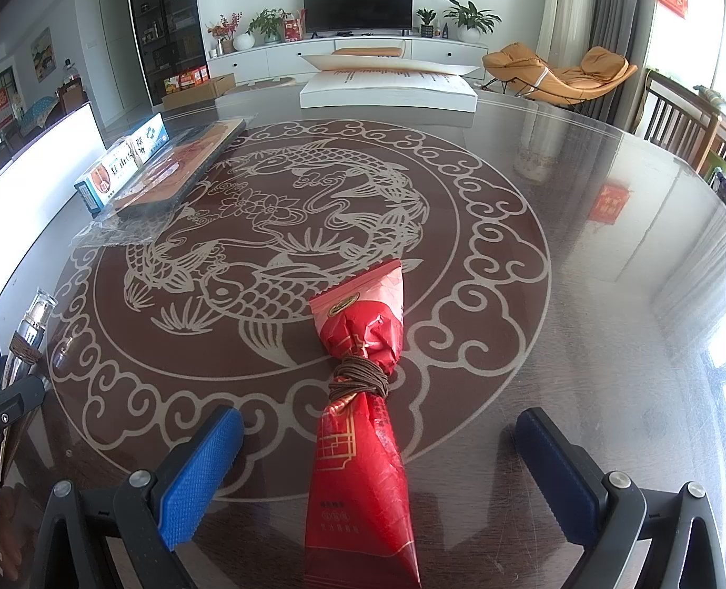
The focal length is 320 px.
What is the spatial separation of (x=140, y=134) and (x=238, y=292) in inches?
11.14

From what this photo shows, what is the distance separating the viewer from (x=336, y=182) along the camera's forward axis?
21.7cm

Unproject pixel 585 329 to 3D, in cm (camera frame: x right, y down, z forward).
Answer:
(11.1, 1.6, 13.4)

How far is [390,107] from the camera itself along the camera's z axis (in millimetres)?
327

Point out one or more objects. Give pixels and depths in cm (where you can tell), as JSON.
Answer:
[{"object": "red snack packet", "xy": [363, 427], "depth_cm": 8.6}, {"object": "large white box", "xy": [387, 87], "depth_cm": 31.6}, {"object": "tube", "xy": [30, 333]}, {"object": "brown hair tie", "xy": [359, 381]}]

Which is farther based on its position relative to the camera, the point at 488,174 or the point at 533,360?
the point at 488,174

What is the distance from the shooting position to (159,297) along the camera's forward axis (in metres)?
0.157

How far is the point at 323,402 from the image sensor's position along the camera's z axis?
119 mm

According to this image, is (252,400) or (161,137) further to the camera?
(161,137)

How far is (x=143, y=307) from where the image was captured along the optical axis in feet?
0.502

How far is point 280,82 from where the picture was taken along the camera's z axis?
220.5cm

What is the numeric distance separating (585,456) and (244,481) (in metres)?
0.114

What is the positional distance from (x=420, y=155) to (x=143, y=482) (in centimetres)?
26.5

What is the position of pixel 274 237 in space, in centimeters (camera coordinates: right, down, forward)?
(-5.1, -3.4, 18.2)

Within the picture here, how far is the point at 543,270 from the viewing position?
0.159 m

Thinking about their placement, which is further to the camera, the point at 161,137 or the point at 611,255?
the point at 161,137

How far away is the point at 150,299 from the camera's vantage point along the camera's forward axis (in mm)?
156

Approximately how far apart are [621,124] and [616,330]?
2524mm
